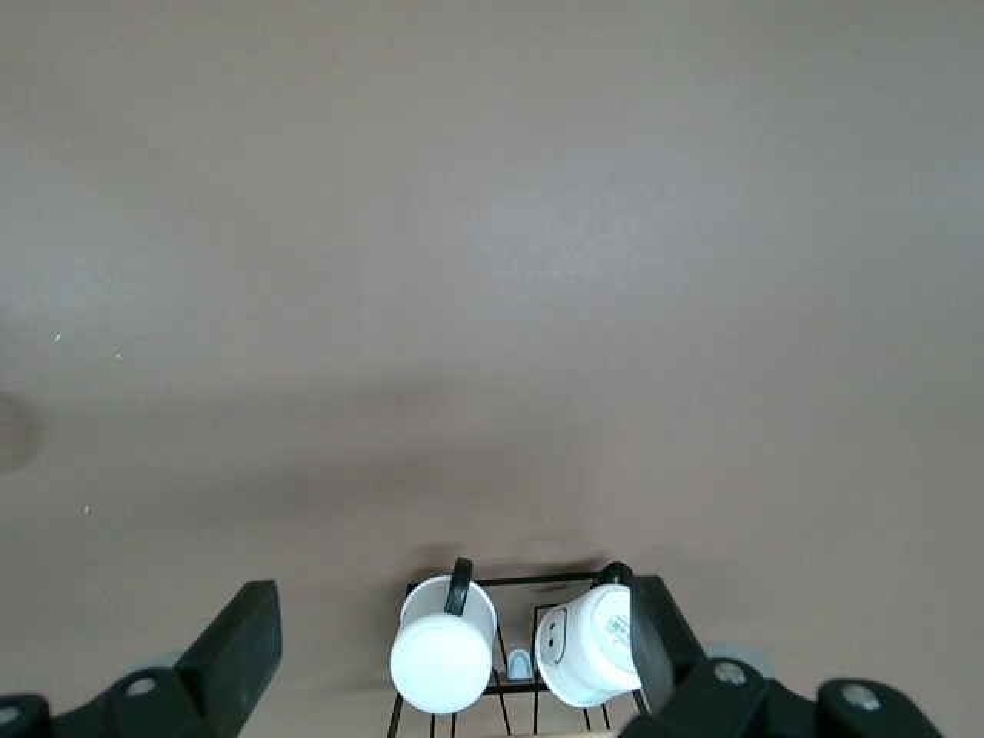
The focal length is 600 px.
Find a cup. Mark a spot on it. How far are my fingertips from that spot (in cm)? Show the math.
Where the fingertips would meet: pixel (456, 588), depth ≈ 16.4 cm
Cup: pixel (442, 646), depth ≈ 50.0 cm
Forward = object depth - fingertip depth = 50.0 - 16.4 = 33.6 cm
Right of the fingertips ≈ -3.5 cm
Down from the fingertips ≈ 17.2 cm
Distance = sqrt(forward^2 + right^2 + down^2) = sqrt(33.6^2 + (-3.5)^2 + 17.2^2) = 37.9 cm
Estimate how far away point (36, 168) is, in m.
0.590
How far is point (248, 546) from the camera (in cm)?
64.3
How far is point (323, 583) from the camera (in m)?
0.650
